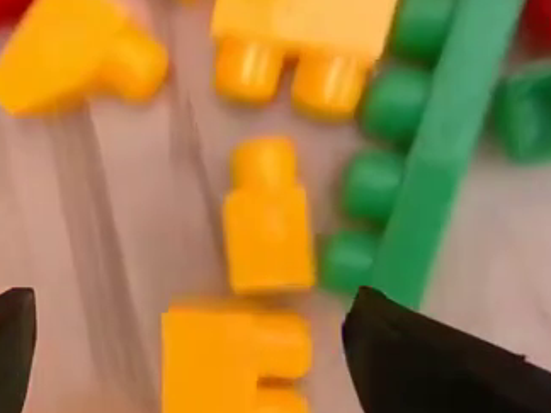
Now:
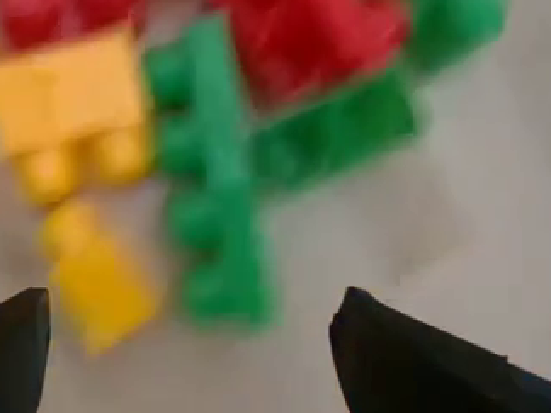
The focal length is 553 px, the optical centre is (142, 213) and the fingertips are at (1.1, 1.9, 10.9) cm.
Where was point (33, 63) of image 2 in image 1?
out of view
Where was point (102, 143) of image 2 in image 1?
[315, 64]
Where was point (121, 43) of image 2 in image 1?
out of view
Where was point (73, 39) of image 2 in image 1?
out of view
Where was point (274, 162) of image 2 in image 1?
[516, 121]
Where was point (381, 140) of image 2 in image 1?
out of view
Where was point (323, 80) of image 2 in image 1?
out of view
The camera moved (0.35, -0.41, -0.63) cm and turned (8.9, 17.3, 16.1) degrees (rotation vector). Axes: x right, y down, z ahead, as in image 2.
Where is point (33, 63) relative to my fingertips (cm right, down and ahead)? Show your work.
In image 1: out of view, so can't triangulate
Depth by eye ≈ 22.2 cm
Right of the camera = (x - centre x) * depth / focal length = (33 - 142) * 22.2 / 553 = -4.4 cm
Down from the camera = (y - centre y) * depth / focal length = (63 - 213) * 22.2 / 553 = -6.0 cm
From the fingertips = (right, down, depth) - fingertips = (-4.4, -6.0, 22.2) - (1.1, 1.9, 10.9) = (-5.5, -7.9, 11.3) cm
If I closed now, would that point be between the fingertips? no
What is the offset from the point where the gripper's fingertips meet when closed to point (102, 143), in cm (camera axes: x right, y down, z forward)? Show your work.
In image 1: (315, 64)
Lens distortion: small, but the point shifts too little to triangulate reliably
Depth by eye ≈ 22.5 cm
Right of the camera = (x - centre x) * depth / focal length = (102 - 142) * 22.5 / 553 = -1.6 cm
Down from the camera = (y - centre y) * depth / focal length = (143 - 213) * 22.5 / 553 = -2.8 cm
From the fingertips = (right, down, depth) - fingertips = (-1.6, -2.8, 22.5) - (1.1, 1.9, 10.9) = (-2.7, -4.7, 11.6) cm
If I closed now, would that point be between the fingertips? no
